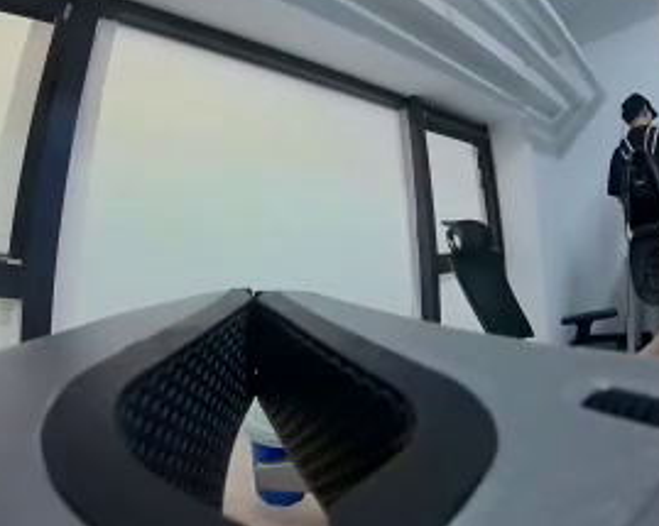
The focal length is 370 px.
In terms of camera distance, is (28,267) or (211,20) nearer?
(28,267)

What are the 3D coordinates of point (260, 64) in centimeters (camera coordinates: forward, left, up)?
(127.6, 25.4, 75.8)

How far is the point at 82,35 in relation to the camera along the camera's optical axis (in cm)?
75.3

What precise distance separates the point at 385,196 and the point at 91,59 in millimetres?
1403

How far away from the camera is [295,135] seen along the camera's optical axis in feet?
4.663

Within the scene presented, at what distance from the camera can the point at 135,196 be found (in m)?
1.020

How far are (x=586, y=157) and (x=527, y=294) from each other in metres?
1.292

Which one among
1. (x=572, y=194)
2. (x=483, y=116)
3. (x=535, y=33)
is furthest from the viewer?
(x=572, y=194)

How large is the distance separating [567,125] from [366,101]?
2.202 meters

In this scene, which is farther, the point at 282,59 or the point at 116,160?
the point at 282,59

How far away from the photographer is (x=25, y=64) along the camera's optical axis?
72.2 cm

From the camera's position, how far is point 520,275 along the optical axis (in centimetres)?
255.6

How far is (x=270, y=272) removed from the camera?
1370mm

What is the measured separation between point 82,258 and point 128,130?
0.412 metres

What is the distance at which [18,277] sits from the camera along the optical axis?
0.768 m

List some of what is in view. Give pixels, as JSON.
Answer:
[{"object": "cups", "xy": [275, 468]}]

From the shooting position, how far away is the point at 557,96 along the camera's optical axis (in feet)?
8.288

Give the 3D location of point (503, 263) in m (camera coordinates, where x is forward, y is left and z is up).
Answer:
(2.594, -1.179, -0.052)
